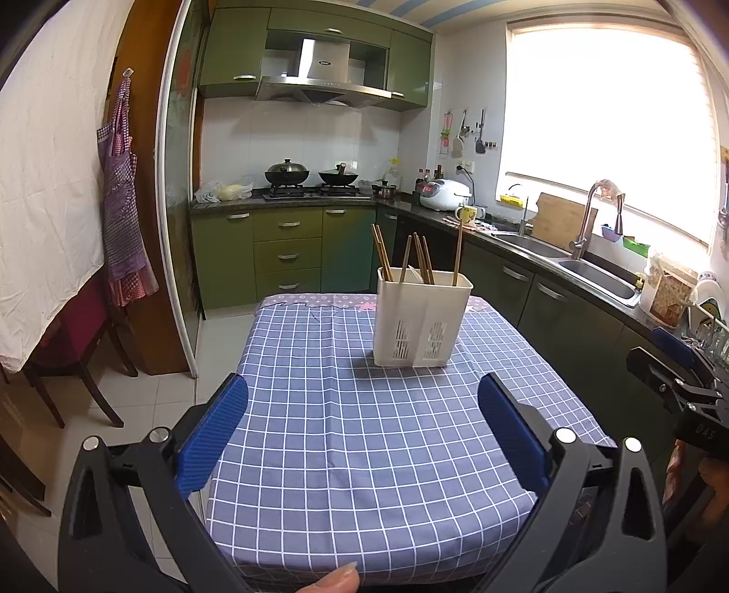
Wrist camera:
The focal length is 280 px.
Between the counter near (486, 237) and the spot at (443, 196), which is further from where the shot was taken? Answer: the spot at (443, 196)
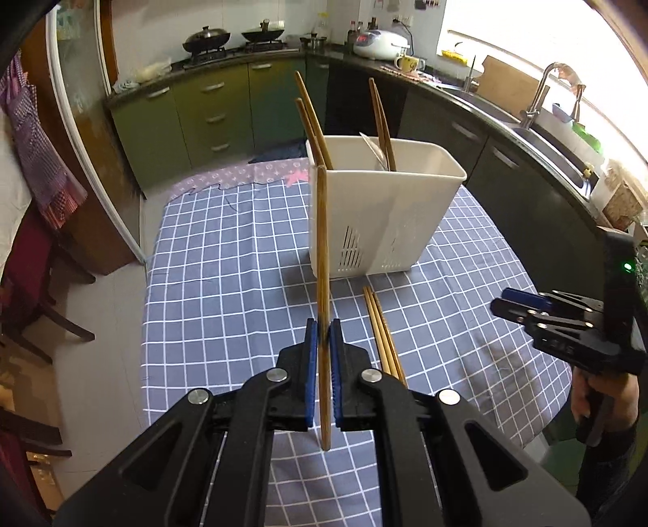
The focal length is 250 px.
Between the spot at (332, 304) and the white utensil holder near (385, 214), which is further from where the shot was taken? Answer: the spot at (332, 304)
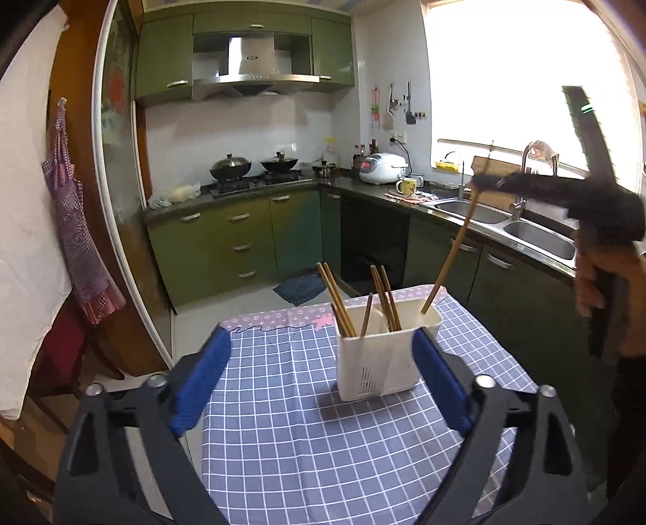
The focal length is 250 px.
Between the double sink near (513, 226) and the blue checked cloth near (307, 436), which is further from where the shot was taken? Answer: the double sink
